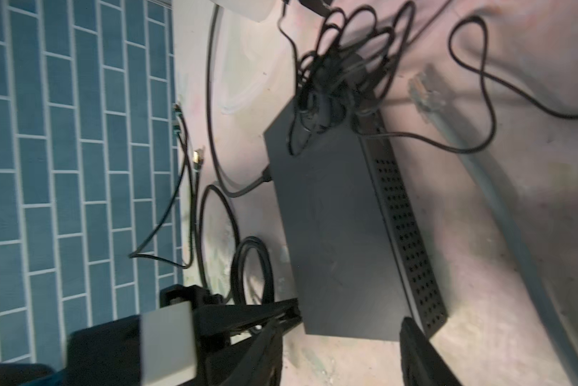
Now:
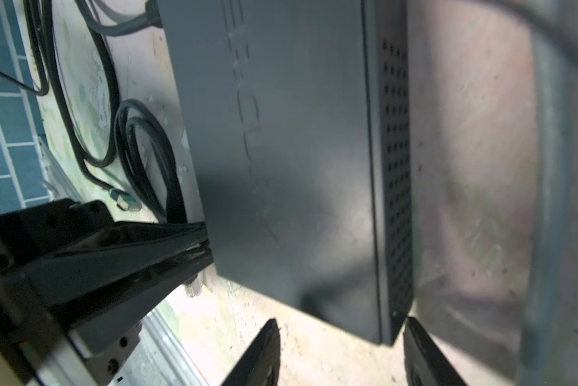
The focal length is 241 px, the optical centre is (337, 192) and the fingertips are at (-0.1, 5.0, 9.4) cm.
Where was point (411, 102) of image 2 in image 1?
[404, 178]
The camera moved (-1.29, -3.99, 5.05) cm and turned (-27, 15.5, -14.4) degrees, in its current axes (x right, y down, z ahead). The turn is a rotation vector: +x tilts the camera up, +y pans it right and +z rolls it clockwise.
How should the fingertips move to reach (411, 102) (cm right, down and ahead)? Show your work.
Match in image 1: (404, 178)
Lens distortion: small
With the camera's turn undone = (404, 178) rotated by (27, -15.5, 14.4) degrees = (358, 67)
Disparity in x = 358 - 411 = -53 px
Pixels from centre = 358 - 337 = 21 px
Depth = (focal length × move right - pixels from centre × move ahead) / disparity = (241 × (-1.29) - 21 × 5.05) / (-53) = (-310.89 - 106.05) / (-53) = -416.94 / (-53) = 7.9 cm
Right of the camera ≈ 2.4 cm
Down from the camera ≈ -2.7 cm
From the fingertips = (right, down, depth) - fingertips = (2.4, -2.7, 7.9) - (-0.1, 5.0, 9.4) = (2.5, -7.7, -1.5) cm
Is that point where the fingertips would close? no
